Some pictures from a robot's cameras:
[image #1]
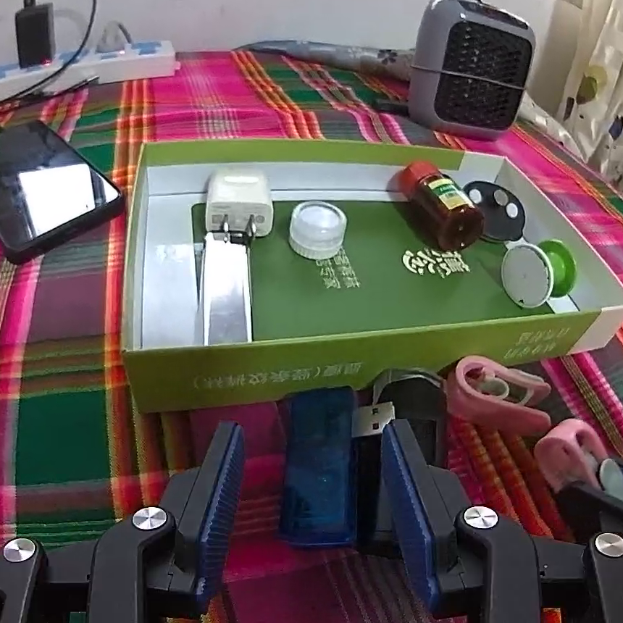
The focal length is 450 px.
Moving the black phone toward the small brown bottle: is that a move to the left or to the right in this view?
right
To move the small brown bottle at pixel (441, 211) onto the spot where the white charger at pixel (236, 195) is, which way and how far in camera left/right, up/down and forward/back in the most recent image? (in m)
left: 0.107, up: 0.003 and back: 0.018
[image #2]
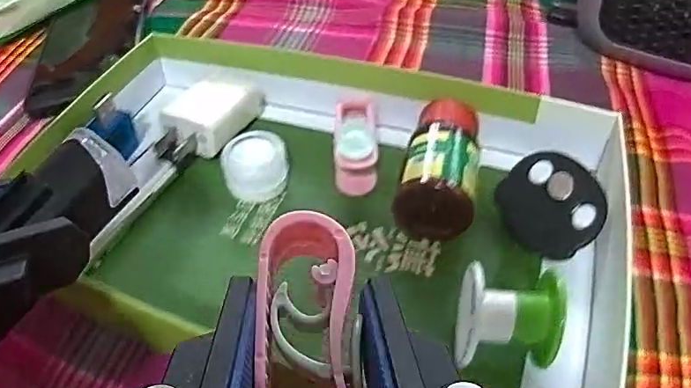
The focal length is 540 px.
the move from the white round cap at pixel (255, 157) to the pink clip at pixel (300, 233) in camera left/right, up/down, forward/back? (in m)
right: 0.019, down: 0.017 and back: 0.104
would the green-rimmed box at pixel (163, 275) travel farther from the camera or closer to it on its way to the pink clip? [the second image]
closer
